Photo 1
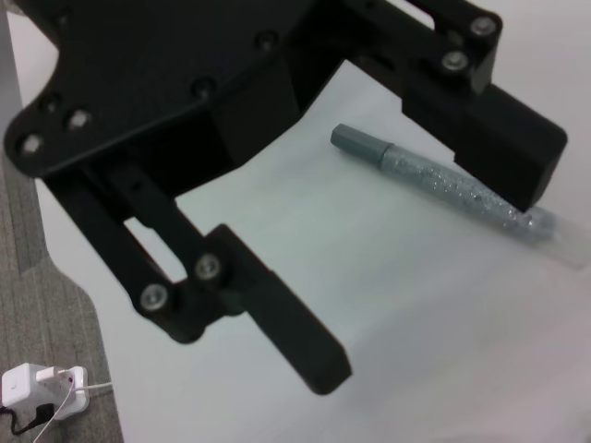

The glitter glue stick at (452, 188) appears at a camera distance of 249mm.
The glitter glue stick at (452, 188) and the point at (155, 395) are 173mm apart.
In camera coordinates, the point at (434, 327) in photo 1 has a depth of 237mm.
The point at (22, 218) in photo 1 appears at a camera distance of 1419mm.
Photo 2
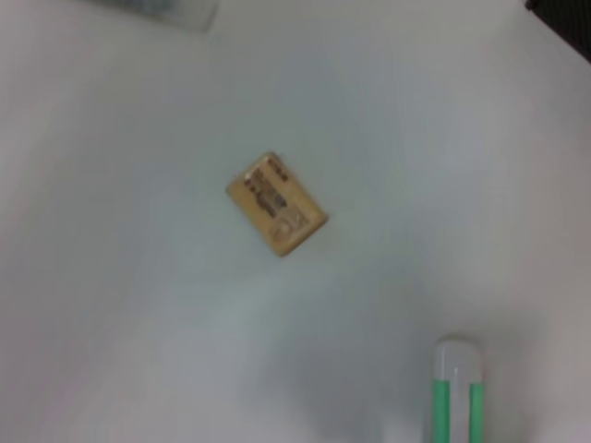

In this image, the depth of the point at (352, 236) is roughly 201mm.
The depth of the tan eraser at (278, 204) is 197mm.
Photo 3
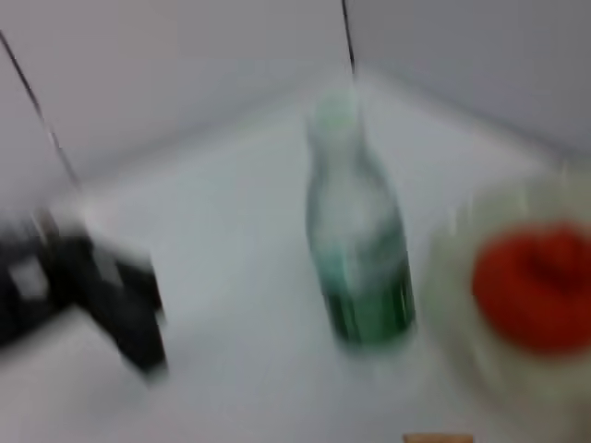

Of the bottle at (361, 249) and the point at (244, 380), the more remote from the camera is the point at (244, 380).
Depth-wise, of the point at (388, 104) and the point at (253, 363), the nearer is the point at (253, 363).
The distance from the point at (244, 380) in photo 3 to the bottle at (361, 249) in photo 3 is 156mm.
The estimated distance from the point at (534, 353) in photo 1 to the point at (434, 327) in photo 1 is 39mm.
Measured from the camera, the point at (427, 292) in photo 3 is 363mm away.
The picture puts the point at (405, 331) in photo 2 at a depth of 195mm.
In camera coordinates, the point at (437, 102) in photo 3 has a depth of 667mm.
